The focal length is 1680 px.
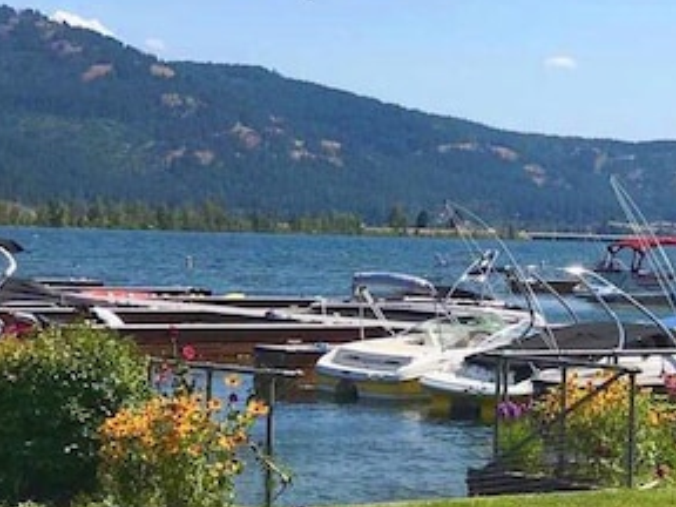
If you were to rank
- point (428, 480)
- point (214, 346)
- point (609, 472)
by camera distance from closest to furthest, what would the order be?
point (609, 472)
point (428, 480)
point (214, 346)

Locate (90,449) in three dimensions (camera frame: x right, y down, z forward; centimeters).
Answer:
(-193, 153, 1332)

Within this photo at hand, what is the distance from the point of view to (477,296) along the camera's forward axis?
57508 millimetres

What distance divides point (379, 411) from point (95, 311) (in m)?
19.0

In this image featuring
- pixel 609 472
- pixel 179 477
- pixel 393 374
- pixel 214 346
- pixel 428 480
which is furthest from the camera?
pixel 214 346

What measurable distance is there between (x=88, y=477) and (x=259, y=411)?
1446mm

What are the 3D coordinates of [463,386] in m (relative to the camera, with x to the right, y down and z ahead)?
(2.44, 2.58, 32.65)

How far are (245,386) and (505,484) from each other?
22.3 meters

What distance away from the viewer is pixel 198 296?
216ft

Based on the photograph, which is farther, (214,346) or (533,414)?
(214,346)

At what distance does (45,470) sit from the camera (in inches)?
526

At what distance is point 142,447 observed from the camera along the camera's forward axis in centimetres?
1267

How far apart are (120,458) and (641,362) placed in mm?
16504

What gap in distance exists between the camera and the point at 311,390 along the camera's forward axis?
120ft

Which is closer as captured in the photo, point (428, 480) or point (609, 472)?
point (609, 472)

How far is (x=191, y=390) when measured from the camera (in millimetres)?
14802

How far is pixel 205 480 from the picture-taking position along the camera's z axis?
12.7 m

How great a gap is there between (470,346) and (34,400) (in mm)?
24766

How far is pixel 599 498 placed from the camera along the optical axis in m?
13.6

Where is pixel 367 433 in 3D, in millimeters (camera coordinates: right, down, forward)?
(524, 3177, 29892)

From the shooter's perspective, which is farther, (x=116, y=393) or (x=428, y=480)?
(x=428, y=480)

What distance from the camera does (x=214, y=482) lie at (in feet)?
41.9

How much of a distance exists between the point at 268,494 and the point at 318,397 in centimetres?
2263
